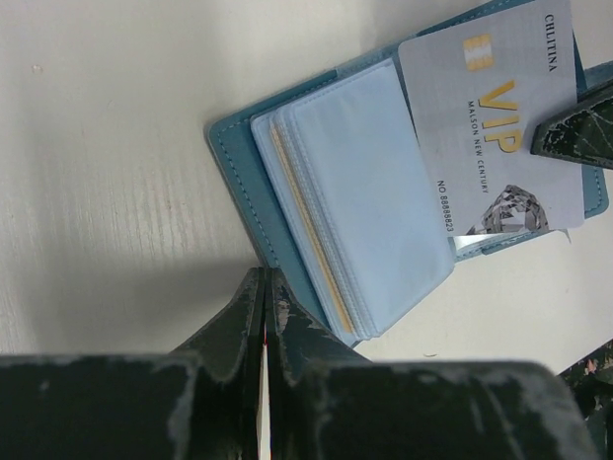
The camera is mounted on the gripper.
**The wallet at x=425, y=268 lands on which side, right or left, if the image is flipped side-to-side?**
left

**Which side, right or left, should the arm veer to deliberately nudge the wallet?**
right

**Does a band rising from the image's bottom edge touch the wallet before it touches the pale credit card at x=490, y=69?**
yes

